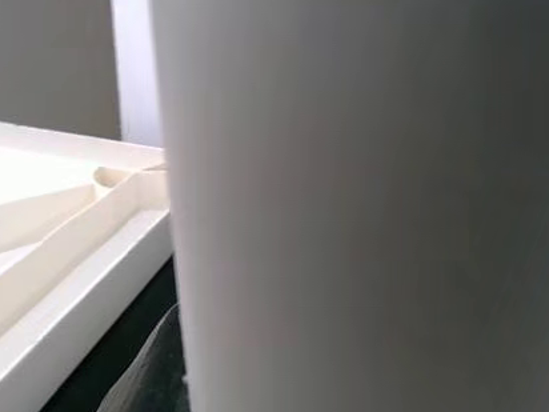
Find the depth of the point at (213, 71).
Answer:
Approximately 5.1 cm.
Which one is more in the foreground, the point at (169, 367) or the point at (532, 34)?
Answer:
The point at (532, 34).
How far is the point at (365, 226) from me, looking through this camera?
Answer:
Approximately 4.6 cm.
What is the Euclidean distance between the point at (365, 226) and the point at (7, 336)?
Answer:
Approximately 29.2 cm.
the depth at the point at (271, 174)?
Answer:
Approximately 4.8 cm.
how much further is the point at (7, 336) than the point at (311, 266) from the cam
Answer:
Approximately 24.0 cm.
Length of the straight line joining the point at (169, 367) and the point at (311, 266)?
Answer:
Approximately 2.8 cm.
